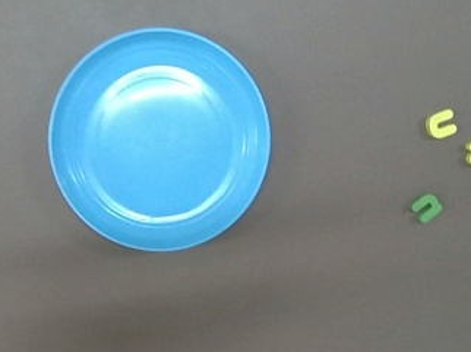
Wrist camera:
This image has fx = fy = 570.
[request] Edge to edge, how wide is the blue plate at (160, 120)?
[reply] roughly 0.197 metres
